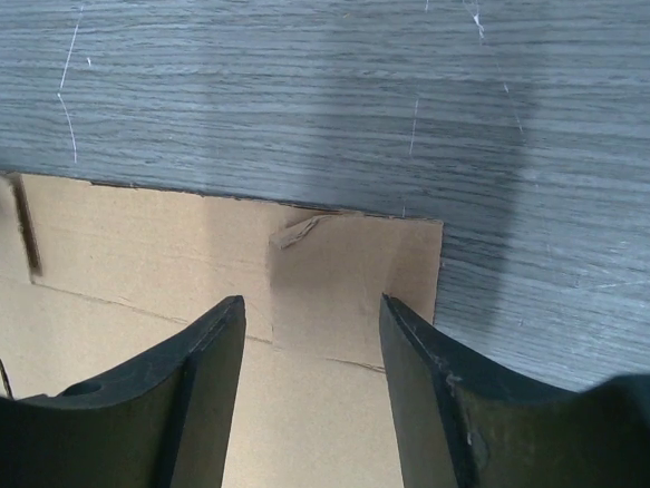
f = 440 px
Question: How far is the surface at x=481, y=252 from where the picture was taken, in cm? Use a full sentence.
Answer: Seen from the camera, the surface at x=481, y=252 lies at a depth of 13.7 centimetres.

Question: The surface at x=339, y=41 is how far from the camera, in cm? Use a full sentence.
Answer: From the lens, the surface at x=339, y=41 is about 13.3 centimetres away.

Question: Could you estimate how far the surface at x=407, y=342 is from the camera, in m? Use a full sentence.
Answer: The distance between the lens and the surface at x=407, y=342 is 0.105 metres.

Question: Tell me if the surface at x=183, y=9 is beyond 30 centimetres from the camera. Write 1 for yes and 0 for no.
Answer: 0

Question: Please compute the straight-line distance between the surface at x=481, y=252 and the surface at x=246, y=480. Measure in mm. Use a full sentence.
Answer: In the real scene, the surface at x=481, y=252 and the surface at x=246, y=480 are separated by 165 millimetres, point to point.

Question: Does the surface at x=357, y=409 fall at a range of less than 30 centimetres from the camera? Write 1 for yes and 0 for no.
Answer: 1

